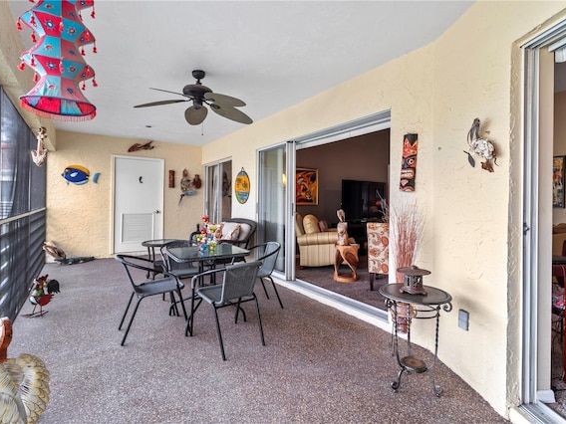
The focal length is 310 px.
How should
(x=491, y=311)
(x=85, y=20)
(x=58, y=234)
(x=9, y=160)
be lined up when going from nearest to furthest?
(x=491, y=311), (x=85, y=20), (x=9, y=160), (x=58, y=234)

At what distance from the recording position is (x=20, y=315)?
3.14 meters

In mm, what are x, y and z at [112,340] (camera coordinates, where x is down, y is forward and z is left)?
(1097, 2579, 1452)

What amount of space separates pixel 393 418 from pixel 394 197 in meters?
1.76

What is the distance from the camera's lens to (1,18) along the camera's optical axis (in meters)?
1.93

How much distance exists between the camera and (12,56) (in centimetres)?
224

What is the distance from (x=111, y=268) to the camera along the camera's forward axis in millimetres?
5341

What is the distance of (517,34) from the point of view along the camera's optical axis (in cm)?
169

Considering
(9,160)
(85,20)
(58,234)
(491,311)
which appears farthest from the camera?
(58,234)

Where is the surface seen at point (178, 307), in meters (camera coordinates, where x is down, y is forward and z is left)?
(1.08, 3.44, 1.18)

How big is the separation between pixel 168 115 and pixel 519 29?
4385 millimetres

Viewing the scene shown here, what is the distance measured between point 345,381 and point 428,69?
2.49m

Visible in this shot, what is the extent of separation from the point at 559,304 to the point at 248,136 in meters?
4.50

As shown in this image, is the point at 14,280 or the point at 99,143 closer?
the point at 14,280

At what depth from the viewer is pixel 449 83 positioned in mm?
2262

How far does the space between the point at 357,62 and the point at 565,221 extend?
10.2ft

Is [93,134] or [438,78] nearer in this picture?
[438,78]

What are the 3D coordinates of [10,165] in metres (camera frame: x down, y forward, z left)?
(-0.45, 2.92, 2.63)

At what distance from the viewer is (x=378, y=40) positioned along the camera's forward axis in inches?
99.2

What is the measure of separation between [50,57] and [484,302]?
8.80 feet

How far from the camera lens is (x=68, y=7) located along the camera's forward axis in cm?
139

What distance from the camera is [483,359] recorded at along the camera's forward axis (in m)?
1.89
